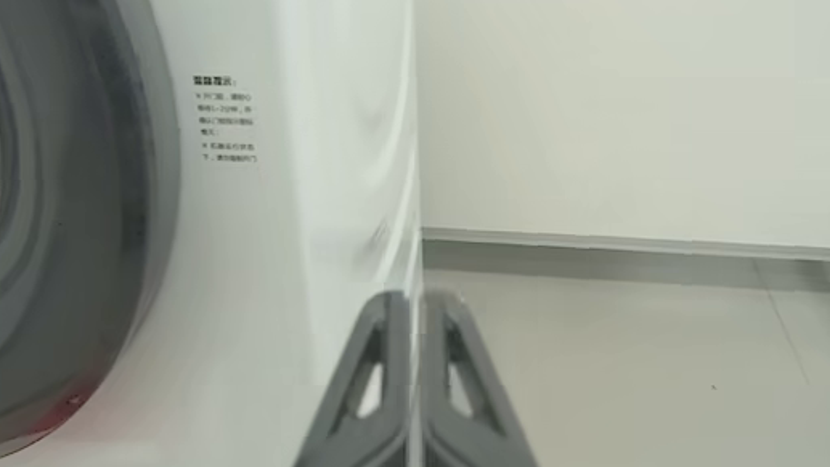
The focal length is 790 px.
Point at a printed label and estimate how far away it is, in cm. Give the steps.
Position in the image: (223, 97)
Edges: (222, 76), (228, 162)
Size in pixels = √((228 − 222)² + (162 − 76)²) = 86 px
True size ≈ 4.3 cm
Distance from the camera = focal length × true size ÷ size in pixels = 790 × 4.3 ÷ 86 = 39.5 cm
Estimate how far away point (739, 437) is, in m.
0.805
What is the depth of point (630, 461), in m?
0.783
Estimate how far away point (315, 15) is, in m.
0.403
